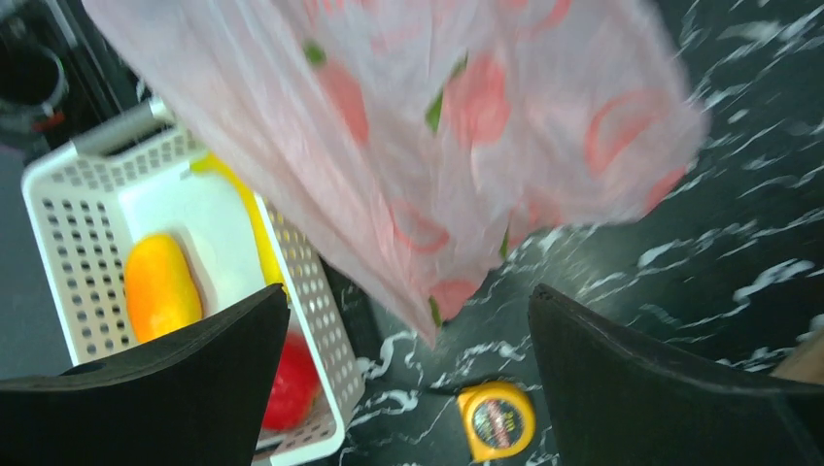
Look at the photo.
If the next step is grabbing the handle located at (138,120), which way, right or left in the camera image, should the gripper head?
left
Which side of the image is free of the basket located at (107,198), left or right?
right
If the left and right halves of the photo were swapped, would the part of the basket located at (107,198) end up in the left half?
no
